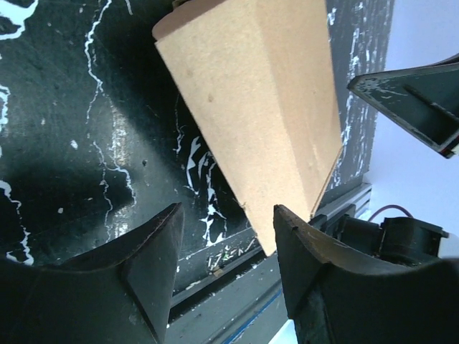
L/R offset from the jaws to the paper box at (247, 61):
Right 10 mm
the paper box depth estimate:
138 mm
